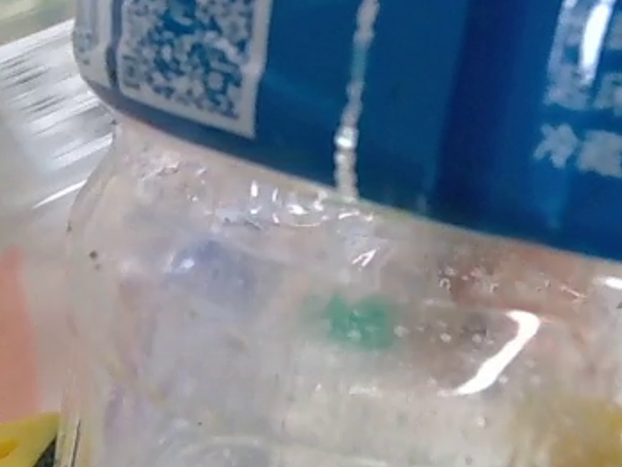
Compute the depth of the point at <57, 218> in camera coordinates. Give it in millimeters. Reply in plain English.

The camera is 266 mm from the point at <57, 218>.

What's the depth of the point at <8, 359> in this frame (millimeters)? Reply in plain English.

Estimated at 265 mm.

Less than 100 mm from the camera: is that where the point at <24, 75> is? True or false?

false

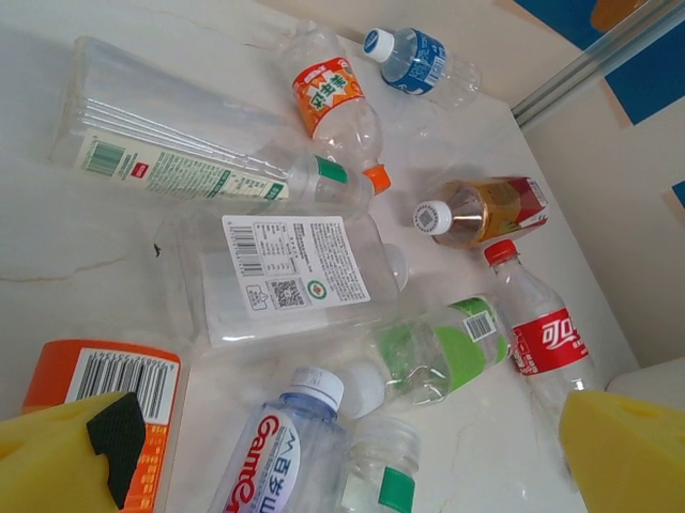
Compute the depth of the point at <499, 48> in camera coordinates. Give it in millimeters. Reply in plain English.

The camera is 597 mm from the point at <499, 48>.

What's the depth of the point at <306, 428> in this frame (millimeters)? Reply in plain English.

Estimated at 201 mm.

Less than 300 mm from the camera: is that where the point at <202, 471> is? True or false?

true

